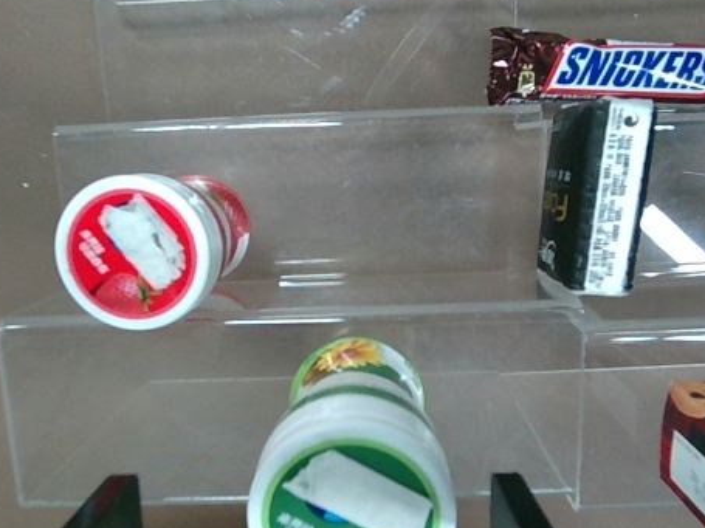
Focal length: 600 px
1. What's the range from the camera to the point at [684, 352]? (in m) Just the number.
0.238
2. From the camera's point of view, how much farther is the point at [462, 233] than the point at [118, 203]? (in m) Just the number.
0.165
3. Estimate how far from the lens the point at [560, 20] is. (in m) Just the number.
0.351
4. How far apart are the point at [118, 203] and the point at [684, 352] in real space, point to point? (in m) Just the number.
0.224
